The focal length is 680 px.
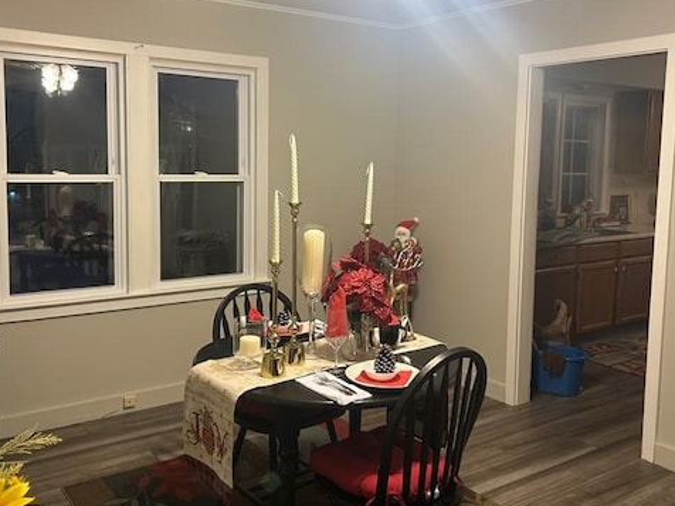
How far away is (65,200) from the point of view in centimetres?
376

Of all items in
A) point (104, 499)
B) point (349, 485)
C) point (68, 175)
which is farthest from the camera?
point (68, 175)

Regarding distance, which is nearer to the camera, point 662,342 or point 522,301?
point 662,342

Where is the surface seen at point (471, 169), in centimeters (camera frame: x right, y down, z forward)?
(86, -54, 435)

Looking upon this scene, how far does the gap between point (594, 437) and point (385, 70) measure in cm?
270

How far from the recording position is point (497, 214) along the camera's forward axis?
422 centimetres

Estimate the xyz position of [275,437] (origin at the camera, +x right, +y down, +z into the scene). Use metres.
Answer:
(-0.24, 0.70, 2.61)

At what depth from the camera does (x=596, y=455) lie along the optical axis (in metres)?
3.63

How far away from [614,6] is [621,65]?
7.78 feet

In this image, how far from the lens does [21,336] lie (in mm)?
3604

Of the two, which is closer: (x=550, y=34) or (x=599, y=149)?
(x=550, y=34)

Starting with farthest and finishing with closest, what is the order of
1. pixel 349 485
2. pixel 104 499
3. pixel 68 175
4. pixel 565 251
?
pixel 565 251
pixel 68 175
pixel 104 499
pixel 349 485

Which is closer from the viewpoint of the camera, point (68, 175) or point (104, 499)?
point (104, 499)

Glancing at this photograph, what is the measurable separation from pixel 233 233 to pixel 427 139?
1.47 m

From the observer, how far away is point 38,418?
3.69 metres

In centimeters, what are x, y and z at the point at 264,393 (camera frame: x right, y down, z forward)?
(-25, 47, 232)

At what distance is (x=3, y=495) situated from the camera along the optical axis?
0.97 metres

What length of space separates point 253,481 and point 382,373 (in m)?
1.05

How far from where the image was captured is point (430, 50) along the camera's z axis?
14.9 feet

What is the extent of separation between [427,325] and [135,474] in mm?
2263

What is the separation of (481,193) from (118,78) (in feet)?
7.54

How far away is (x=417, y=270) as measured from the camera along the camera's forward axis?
4.73m

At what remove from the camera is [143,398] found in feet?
13.3
